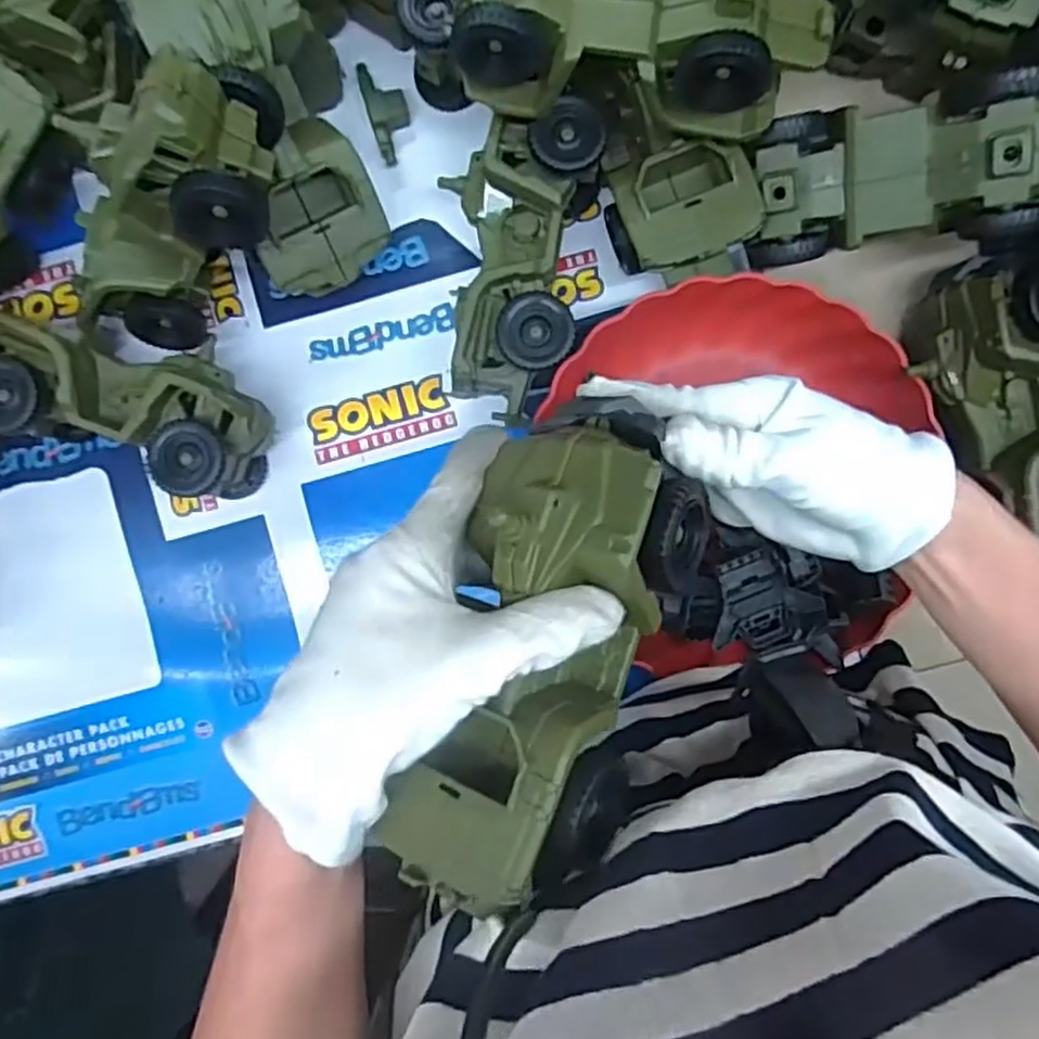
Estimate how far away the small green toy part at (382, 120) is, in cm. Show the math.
Edge pixels: (360, 63), (395, 166)
Real size ≈ 7.1 cm
Apparent size = √((395 − 360)² + (166 − 63)²) = 109 px
Focal length ≈ 780 px
Depth = focal length × real size ÷ apparent size = 780 × 7.1 ÷ 109 = 50.8 cm
